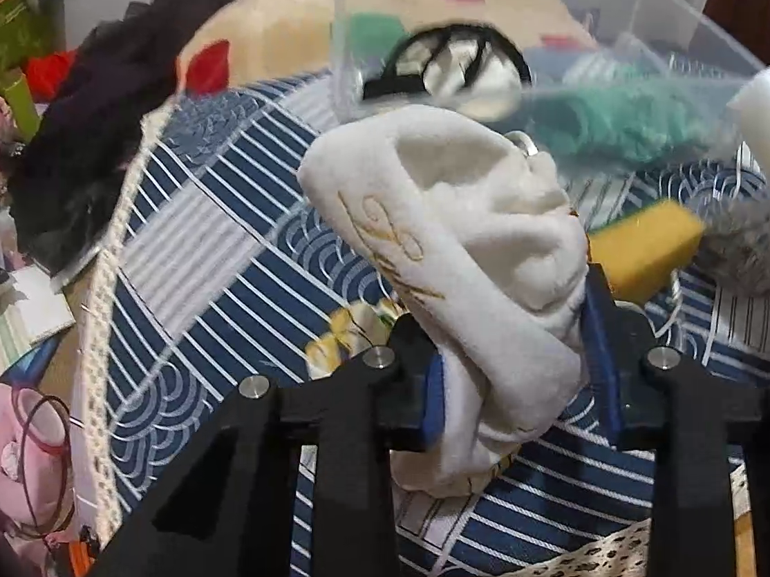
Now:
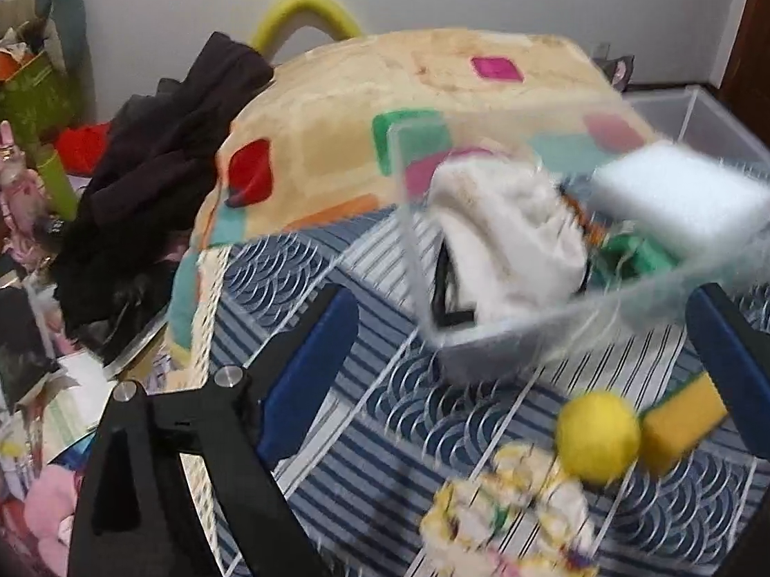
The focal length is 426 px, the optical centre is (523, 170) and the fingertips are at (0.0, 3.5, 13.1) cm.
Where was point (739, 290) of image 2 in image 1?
[689, 159]
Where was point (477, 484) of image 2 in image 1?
[380, 312]
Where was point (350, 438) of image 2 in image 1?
[255, 268]
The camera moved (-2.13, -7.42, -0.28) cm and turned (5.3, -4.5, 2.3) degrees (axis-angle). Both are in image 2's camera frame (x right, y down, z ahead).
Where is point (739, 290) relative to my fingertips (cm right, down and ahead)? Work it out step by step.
Same point in image 1: (689, 159)
Lens distortion: too large to triangulate
Depth ≈ 26.3 cm
Right of the camera ≈ 15.2 cm
Down from the camera ≈ 8.4 cm
Offset = (right, down, depth) − fingertips = (15.2, 8.4, 26.3) − (0.0, 3.5, 13.1) = (15.2, 4.9, 13.2) cm
Between the fingers? no
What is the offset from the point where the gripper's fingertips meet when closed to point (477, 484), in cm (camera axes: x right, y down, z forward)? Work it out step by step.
Same point in image 1: (380, 312)
Lens distortion: too large to triangulate
Depth ≈ 15.7 cm
Right of the camera ≈ -2.1 cm
Down from the camera ≈ 14.6 cm
Offset = (right, down, depth) − fingertips = (-2.1, 14.6, 15.7) − (0.0, 3.5, 13.1) = (-2.1, 11.1, 2.6) cm
Between the fingers? no
